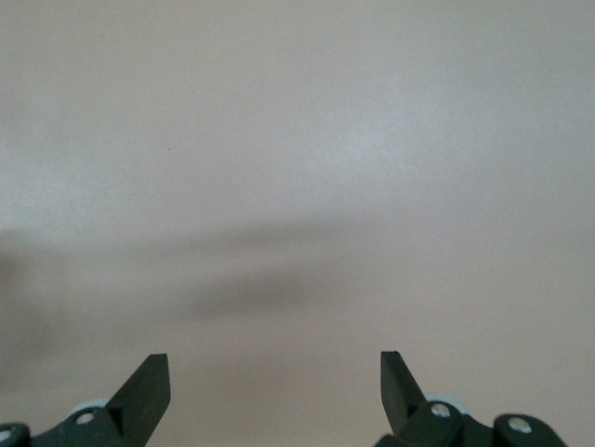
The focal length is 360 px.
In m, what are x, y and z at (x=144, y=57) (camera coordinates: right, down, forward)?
(-0.226, -0.244, 0.520)

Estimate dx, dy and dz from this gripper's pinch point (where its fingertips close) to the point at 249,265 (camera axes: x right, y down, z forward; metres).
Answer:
(-0.066, 0.003, 0.388)

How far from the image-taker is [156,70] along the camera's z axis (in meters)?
0.52

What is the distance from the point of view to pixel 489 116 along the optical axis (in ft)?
1.65

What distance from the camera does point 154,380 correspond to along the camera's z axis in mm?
135

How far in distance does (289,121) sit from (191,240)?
0.23 m

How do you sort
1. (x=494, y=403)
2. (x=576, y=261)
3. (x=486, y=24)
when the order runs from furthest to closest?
(x=494, y=403)
(x=576, y=261)
(x=486, y=24)

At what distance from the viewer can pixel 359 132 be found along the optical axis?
517 millimetres

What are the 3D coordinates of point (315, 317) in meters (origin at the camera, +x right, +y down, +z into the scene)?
(0.024, 0.142, 0.557)

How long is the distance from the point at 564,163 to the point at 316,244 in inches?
14.62

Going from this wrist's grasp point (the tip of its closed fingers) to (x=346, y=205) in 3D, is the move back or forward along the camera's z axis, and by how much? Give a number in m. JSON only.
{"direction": "forward", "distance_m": 0.368}

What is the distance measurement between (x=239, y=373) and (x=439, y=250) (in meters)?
0.37

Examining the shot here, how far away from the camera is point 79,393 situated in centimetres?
59.6

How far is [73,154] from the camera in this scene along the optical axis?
544 mm

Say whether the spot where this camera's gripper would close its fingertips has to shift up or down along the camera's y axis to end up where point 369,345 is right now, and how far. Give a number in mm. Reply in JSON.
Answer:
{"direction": "down", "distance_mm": 128}

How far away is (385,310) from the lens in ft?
1.80

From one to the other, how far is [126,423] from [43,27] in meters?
0.63

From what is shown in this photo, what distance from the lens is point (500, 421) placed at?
0.322ft

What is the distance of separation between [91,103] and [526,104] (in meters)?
0.63

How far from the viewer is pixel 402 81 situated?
504 millimetres

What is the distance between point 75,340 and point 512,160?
73.2 centimetres

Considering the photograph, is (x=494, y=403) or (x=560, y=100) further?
(x=494, y=403)

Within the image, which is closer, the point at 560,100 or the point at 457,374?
the point at 560,100

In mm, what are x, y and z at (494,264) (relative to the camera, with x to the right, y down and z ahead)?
(289, 59, 531)

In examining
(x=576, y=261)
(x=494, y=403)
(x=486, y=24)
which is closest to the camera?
(x=486, y=24)

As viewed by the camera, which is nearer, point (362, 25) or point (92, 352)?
point (362, 25)

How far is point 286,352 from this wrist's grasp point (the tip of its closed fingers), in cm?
42.8
